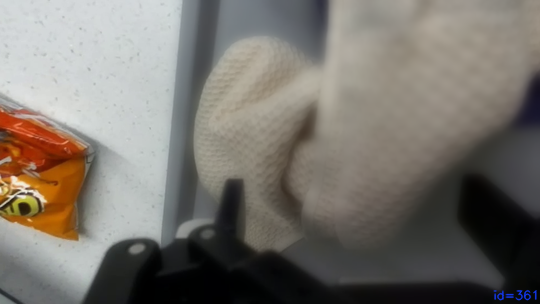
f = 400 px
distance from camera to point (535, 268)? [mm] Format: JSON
{"answer_mm": 88}
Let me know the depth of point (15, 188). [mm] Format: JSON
{"answer_mm": 310}
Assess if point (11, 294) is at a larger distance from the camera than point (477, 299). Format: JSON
{"answer": true}
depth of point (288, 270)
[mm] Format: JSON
{"answer_mm": 89}
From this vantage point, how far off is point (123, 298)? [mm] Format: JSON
{"answer_mm": 88}
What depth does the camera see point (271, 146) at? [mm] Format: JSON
{"answer_mm": 189}
